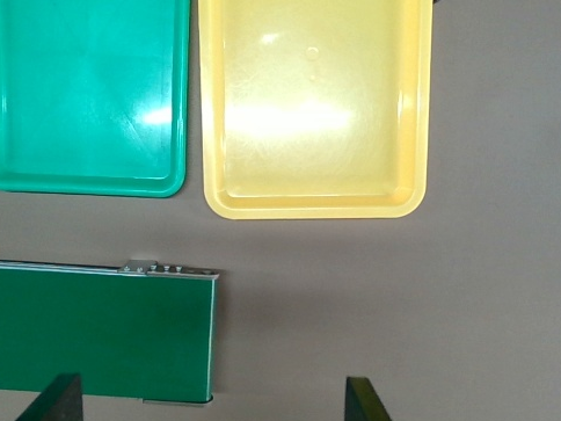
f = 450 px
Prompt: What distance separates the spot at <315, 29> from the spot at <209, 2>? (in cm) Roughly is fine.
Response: Approximately 13cm.

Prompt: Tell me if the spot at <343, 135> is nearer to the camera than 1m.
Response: Yes.

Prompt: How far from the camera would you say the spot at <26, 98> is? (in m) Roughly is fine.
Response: Approximately 0.54m.

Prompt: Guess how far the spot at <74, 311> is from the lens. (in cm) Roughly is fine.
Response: Approximately 50cm.

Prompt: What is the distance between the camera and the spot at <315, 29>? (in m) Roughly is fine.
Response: Approximately 0.55m.

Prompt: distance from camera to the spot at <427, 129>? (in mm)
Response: Approximately 541mm.

